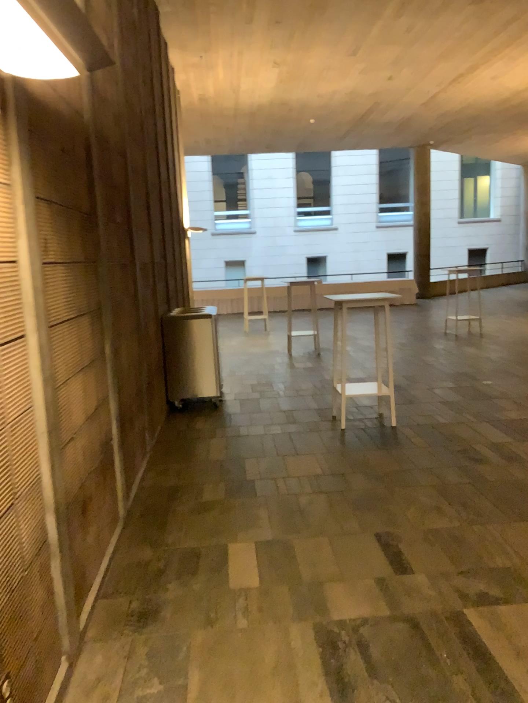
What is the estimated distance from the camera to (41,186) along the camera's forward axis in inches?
89.8

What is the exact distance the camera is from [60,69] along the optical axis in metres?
1.64

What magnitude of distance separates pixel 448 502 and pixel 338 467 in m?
0.93

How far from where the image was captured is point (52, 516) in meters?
2.14

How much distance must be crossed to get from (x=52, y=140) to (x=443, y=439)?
364 centimetres

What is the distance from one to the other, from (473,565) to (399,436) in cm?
203

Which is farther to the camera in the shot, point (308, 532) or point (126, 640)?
point (308, 532)

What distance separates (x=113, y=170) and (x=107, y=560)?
2.34 m

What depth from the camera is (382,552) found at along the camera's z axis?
3.05 meters

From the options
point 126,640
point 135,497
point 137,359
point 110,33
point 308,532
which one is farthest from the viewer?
point 137,359

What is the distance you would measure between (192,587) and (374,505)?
1313mm

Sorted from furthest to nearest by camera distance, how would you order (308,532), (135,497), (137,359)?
(137,359) > (135,497) > (308,532)

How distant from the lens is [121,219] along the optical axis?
13.3 feet

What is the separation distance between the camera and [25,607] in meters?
1.89

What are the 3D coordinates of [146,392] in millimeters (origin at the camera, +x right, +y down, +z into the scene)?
(-958, 401, 4805)

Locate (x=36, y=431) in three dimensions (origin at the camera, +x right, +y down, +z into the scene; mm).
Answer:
(-775, 299, 2006)

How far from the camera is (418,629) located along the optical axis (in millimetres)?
2426

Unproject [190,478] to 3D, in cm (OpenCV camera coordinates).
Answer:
(-53, 97, 425)

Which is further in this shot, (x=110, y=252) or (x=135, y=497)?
(x=135, y=497)

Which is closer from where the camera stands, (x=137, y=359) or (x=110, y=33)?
(x=110, y=33)

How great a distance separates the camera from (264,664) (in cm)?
226

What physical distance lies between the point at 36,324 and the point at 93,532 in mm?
1318

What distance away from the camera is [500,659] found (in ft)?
7.34
